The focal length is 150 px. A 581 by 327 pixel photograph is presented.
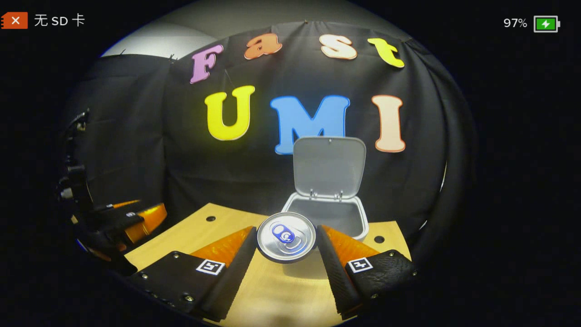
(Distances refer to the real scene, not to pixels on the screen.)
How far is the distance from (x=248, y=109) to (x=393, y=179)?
2.629 feet

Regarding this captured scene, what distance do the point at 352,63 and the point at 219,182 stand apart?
0.992m

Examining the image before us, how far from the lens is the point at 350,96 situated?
20.53 inches

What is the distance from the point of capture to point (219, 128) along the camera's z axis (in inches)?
25.31

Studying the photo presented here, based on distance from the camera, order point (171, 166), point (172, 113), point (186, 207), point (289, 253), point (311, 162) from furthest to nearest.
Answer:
point (186, 207) > point (171, 166) > point (172, 113) > point (311, 162) > point (289, 253)

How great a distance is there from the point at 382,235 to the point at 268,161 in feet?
2.321

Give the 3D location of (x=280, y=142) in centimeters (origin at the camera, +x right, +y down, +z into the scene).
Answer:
(-4.0, -12.3, 64.3)

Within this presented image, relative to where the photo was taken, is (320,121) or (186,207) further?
(186,207)

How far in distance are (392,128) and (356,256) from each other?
0.677 m

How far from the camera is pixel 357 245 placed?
0.089m

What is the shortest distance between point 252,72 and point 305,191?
0.654m

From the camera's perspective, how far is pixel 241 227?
60.9 centimetres

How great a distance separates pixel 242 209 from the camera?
2.638 ft

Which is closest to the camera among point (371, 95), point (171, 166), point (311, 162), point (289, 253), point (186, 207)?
point (289, 253)

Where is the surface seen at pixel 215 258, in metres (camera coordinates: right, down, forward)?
(-0.050, 0.070, 0.069)

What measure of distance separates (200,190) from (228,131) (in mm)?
454

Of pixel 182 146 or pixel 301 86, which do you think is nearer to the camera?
pixel 301 86

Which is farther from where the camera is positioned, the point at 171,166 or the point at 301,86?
the point at 171,166

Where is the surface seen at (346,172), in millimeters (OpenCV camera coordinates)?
(155, 17, 374)

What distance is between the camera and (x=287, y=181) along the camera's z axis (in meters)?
0.705

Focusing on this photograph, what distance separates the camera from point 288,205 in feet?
1.207

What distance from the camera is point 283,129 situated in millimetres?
619

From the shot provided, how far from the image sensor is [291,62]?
0.505 meters
